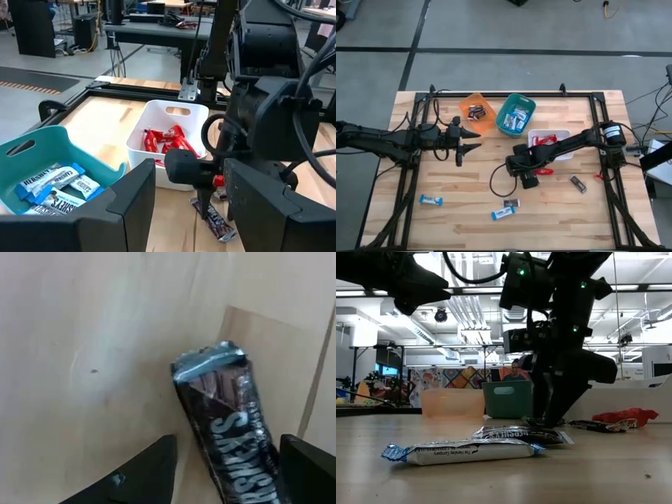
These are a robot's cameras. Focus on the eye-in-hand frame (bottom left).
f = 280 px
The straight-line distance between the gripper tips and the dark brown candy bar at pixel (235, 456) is 0.9 centimetres.
